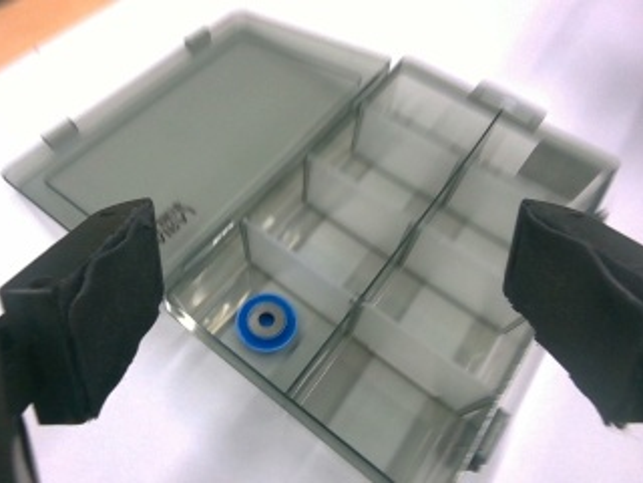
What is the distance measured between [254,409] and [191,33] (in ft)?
0.897

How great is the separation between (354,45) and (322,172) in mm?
159

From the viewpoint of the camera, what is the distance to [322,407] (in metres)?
0.195

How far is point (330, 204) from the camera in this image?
0.766 feet

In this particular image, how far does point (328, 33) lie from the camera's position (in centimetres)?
33.2

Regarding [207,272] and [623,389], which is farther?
[207,272]

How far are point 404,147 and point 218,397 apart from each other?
16.0cm

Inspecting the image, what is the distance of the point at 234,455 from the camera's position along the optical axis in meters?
0.184

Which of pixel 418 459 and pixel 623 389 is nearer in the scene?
pixel 623 389

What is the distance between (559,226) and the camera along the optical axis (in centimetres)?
8.4

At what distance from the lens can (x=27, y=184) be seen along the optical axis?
0.232 m

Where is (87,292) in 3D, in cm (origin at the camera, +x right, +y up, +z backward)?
(-3.7, -0.8, -6.8)

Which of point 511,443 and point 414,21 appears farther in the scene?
point 414,21

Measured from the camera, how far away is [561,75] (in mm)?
326

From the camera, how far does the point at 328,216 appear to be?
0.243 meters

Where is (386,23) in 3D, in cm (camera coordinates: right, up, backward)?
(5.1, 17.2, -34.4)

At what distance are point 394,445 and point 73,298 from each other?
0.538ft
